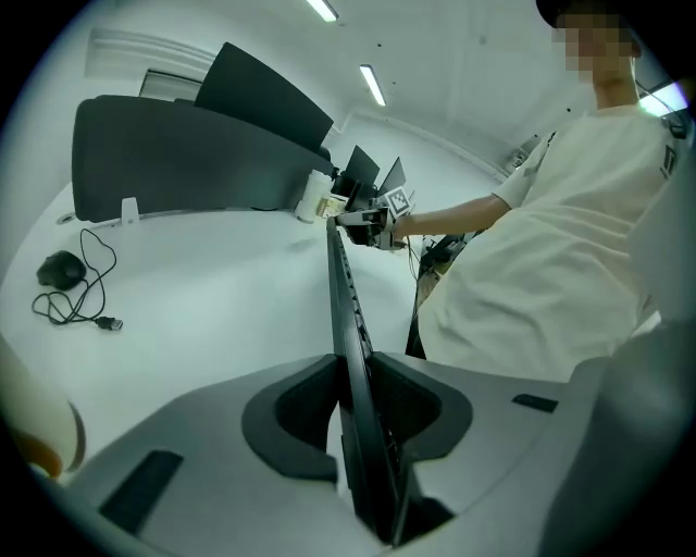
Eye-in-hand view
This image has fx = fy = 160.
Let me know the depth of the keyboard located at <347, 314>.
Roughly 128 mm from the viewpoint.

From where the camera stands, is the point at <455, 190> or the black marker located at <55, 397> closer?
I'd need a view that shows the black marker, and this one doesn't.

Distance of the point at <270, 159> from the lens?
It's about 411 mm away.

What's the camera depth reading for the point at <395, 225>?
The camera is 390 mm from the point at <395, 225>.

